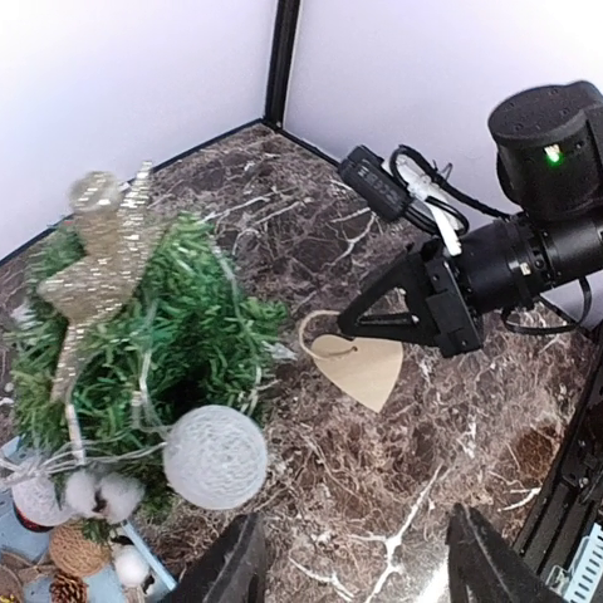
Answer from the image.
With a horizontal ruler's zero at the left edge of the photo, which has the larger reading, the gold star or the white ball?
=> the white ball
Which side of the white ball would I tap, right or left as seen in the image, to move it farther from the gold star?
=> left
